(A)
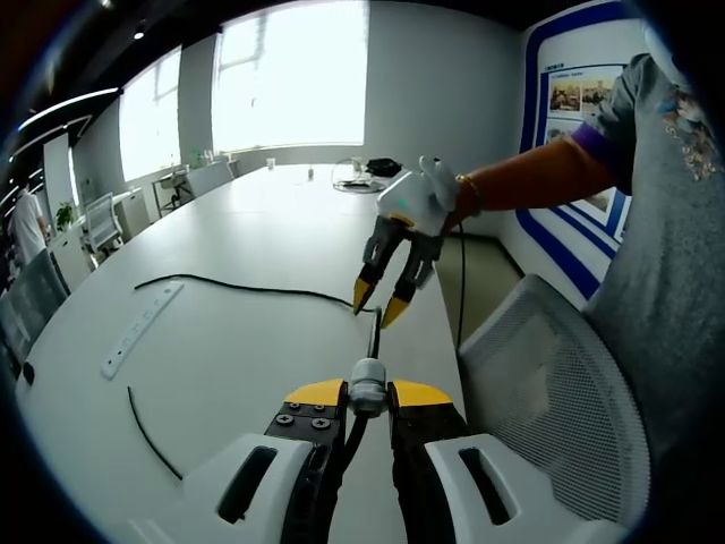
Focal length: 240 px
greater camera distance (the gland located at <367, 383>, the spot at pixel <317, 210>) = The spot at pixel <317, 210>
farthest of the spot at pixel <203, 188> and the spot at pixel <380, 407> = The spot at pixel <203, 188>
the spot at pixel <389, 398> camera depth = 10.8 cm
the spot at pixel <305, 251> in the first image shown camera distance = 58.4 cm
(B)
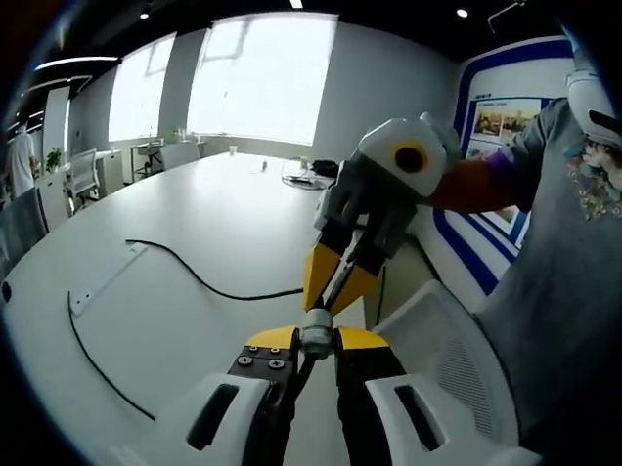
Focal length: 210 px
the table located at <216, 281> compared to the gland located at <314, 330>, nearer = The gland
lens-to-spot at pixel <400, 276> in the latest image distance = 180.3 cm
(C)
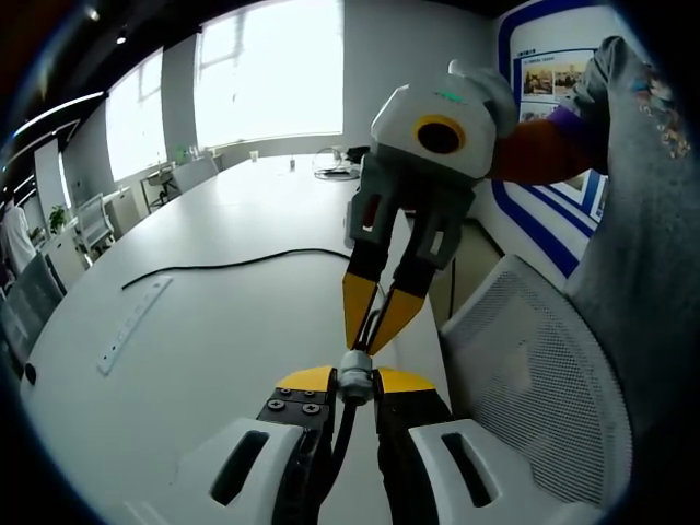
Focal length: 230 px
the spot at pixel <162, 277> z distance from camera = 43.2 cm
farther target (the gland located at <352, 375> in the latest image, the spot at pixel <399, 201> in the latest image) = The spot at pixel <399, 201> in the latest image
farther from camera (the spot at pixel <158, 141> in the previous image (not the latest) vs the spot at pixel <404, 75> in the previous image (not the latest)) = The spot at pixel <158, 141> in the previous image (not the latest)
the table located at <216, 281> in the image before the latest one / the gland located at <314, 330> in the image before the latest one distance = 36.2 cm
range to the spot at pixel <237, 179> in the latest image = 115.4 cm
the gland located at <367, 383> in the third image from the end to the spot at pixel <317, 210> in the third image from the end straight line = 79.3 cm
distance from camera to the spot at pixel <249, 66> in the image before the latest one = 185.3 cm
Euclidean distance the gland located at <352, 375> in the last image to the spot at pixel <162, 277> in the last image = 57.7 cm
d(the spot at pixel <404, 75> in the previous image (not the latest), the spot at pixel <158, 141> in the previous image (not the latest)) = 339.9 cm
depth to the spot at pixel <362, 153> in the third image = 140.6 cm
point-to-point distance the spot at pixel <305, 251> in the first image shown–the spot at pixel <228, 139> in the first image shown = 264.9 cm
